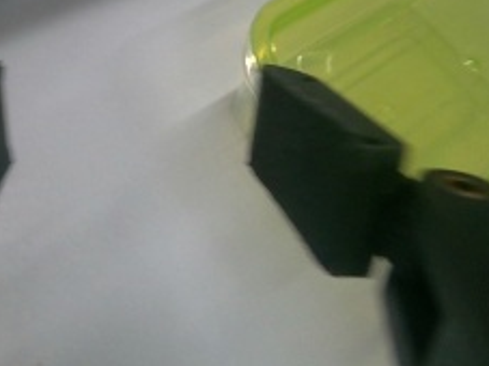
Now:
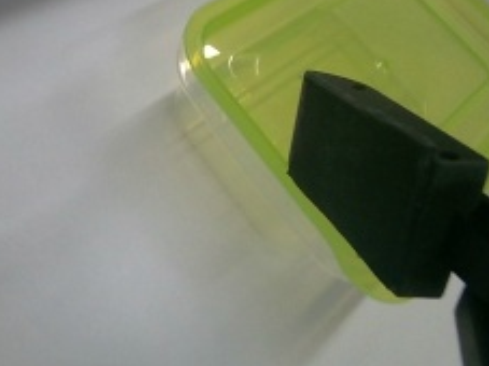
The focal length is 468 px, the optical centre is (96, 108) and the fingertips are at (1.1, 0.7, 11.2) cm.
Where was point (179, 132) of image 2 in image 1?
[241, 131]
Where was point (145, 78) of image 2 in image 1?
[205, 76]
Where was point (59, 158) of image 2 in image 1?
[116, 156]
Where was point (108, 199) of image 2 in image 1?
[166, 199]
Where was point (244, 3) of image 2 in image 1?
out of view
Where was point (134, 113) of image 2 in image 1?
[194, 111]
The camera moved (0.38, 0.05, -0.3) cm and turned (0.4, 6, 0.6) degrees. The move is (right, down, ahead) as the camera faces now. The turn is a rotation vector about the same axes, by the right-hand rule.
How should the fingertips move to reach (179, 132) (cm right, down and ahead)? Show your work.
Same point in image 1: (241, 131)
Lens distortion: small
Without the rotation = (241, 131) rotated by (-0.4, -6, -0.6) degrees = (189, 132)
Disparity in x = 189 - 179 = 10 px
Pixels from centre = 189 - 96 = 93 px
Depth = (focal length · move right - pixels from centre · move ahead) / disparity = (468 · 0.38 - 93 · (-0.3)) / 10 = (177.84 - (-27.9)) / 10 = 205.74 / 10 = 20.6 cm
Right of the camera = (x - centre x) · depth / focal length = (179 - 96) · 20.6 / 468 = 3.7 cm
Down from the camera = (y - centre y) · depth / focal length = (132 - 108) · 20.6 / 468 = 1.1 cm
Offset = (right, down, depth) - fingertips = (3.7, 1.1, 20.6) - (1.1, 0.7, 11.2) = (2.6, 0.4, 9.4) cm
Is that point where the fingertips would close? no
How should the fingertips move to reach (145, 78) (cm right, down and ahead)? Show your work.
Same point in image 1: (205, 76)
Lens distortion: small
Without the rotation = (205, 76) rotated by (-0.4, -6, -0.6) degrees = (154, 79)
Disparity in x = 154 - 145 = 9 px, too small to triangulate
Estimated depth ≈ 20.7 cm
Right of the camera = (x - centre x) · depth / focal length = (145 - 96) · 20.7 / 468 = 2.2 cm
Down from the camera = (y - centre y) · depth / focal length = (78 - 108) · 20.7 / 468 = -1.3 cm
Offset = (right, down, depth) - fingertips = (2.2, -1.3, 20.7) - (1.1, 0.7, 11.2) = (1.1, -2.0, 9.5) cm
Is that point where the fingertips would close? no
